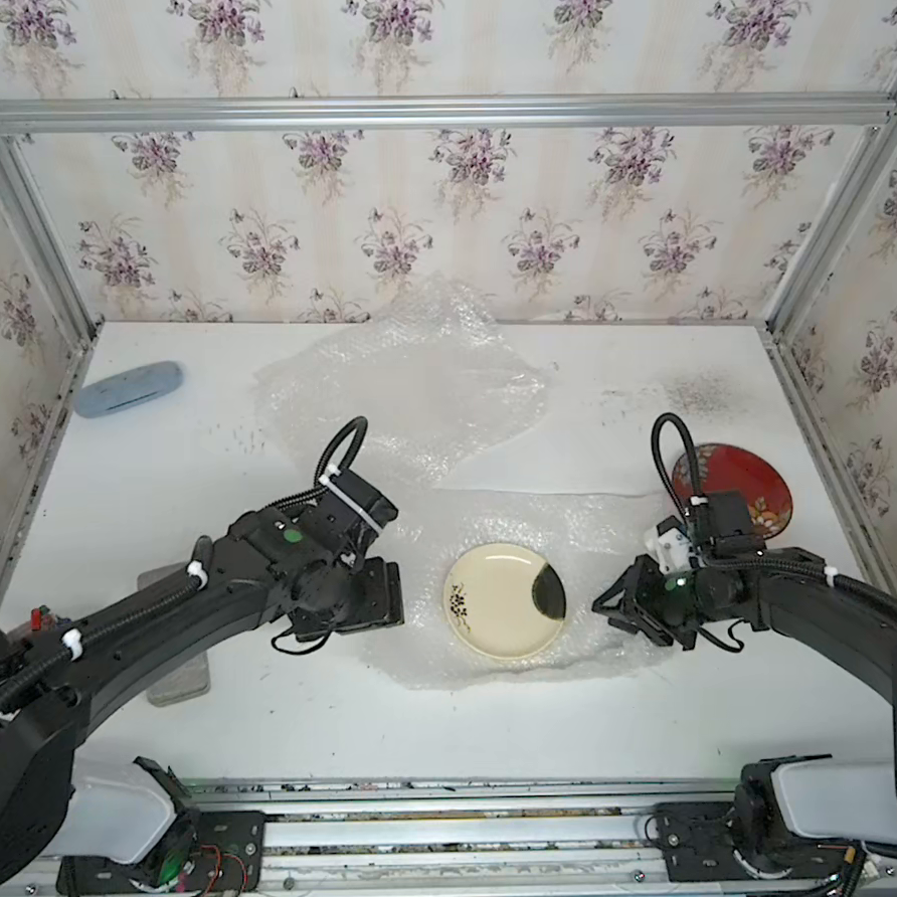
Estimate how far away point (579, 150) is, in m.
1.05
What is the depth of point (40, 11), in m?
0.88
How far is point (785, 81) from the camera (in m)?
0.96
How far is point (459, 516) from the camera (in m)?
0.97
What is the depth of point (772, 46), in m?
0.93
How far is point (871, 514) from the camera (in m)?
1.05
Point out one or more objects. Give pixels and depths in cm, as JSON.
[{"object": "bubble wrap around orange plate", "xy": [430, 370], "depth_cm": 114.5}]
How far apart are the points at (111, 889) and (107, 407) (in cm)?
61.6
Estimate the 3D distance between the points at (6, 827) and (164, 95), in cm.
84.2
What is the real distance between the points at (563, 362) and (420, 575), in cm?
44.5
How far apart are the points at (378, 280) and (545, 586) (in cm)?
56.4
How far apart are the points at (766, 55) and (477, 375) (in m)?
0.57
